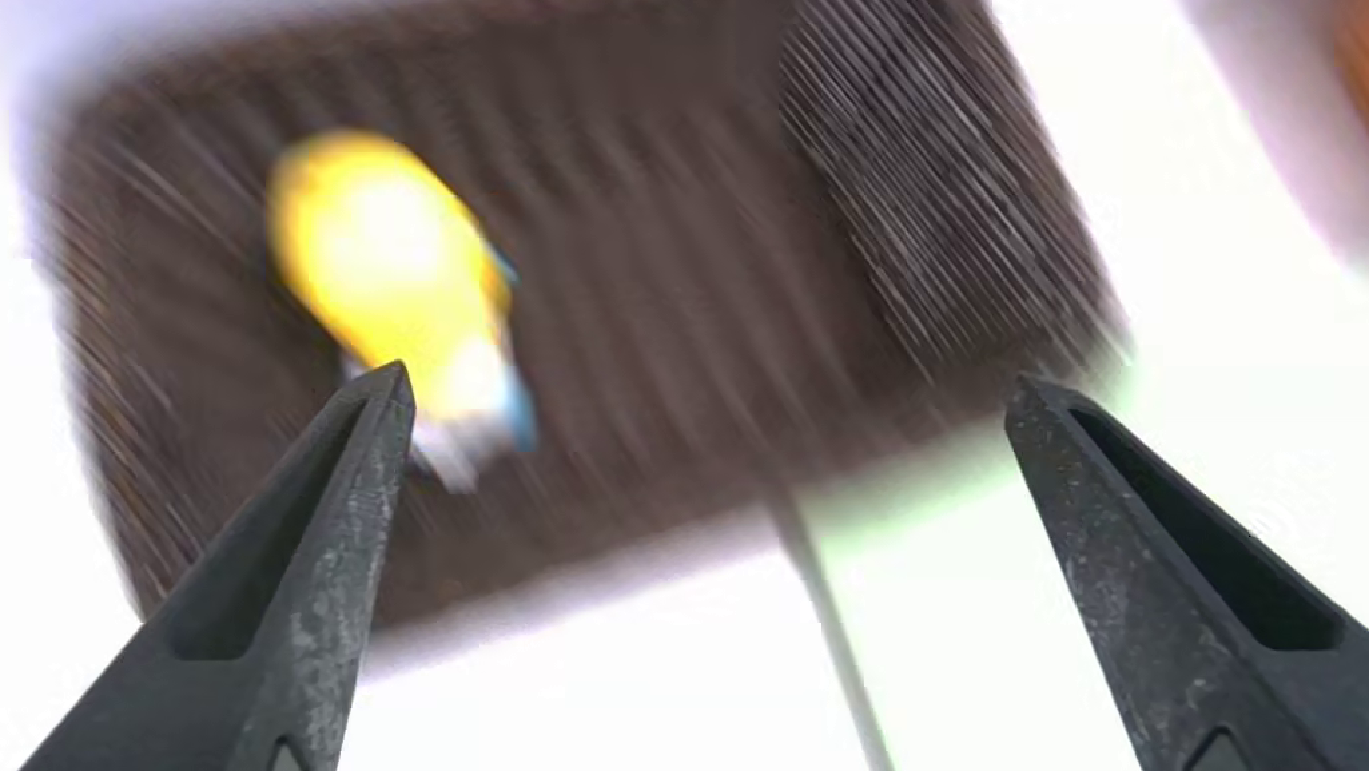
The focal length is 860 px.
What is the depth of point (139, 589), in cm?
23.1
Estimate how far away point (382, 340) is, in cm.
25.9
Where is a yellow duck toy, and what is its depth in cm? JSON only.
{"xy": [398, 274], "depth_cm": 24.5}
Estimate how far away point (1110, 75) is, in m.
0.407
